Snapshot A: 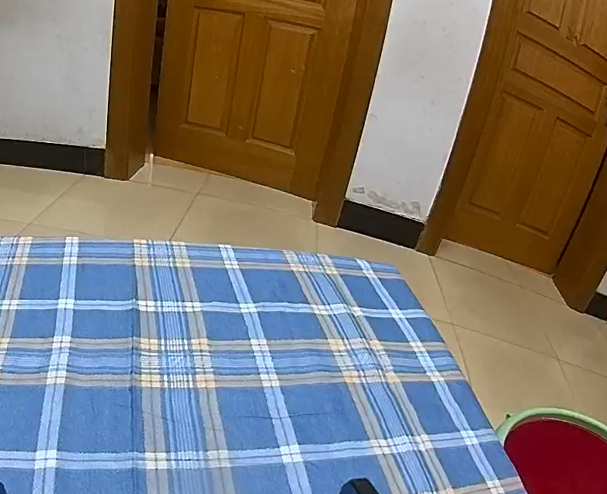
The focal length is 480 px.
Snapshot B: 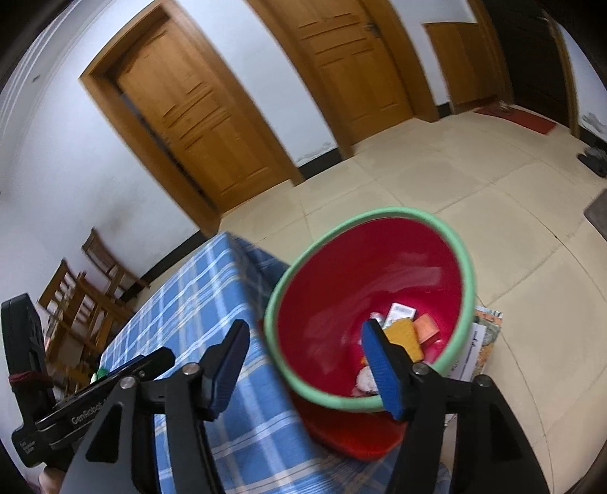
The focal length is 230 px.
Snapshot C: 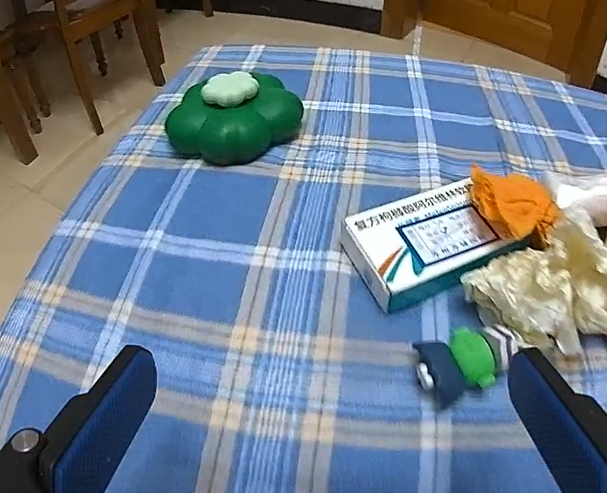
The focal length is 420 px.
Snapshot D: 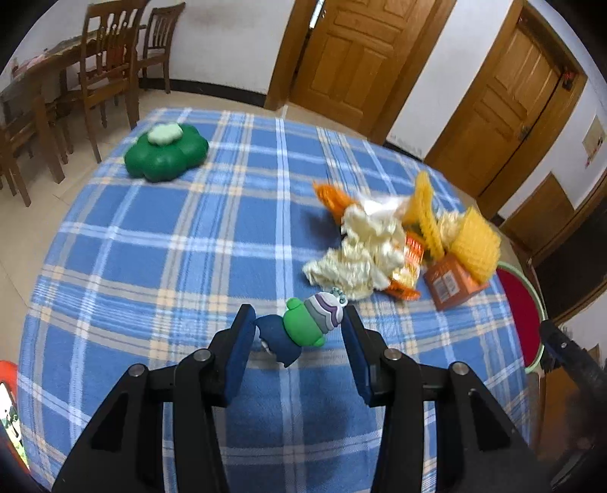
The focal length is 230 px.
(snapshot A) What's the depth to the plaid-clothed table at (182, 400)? Around 0.30 m
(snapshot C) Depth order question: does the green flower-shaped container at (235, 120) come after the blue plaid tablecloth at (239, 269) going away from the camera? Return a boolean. True
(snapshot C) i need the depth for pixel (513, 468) Around 0.14 m
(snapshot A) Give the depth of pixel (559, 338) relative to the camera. Around 1.80 m
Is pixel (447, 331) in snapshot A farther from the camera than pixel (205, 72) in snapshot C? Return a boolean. True
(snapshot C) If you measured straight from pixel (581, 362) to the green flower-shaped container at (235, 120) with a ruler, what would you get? Around 0.24 m
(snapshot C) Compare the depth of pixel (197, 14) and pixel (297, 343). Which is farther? Pixel (197, 14)
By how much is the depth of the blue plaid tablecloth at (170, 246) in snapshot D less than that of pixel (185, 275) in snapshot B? 0.27 m
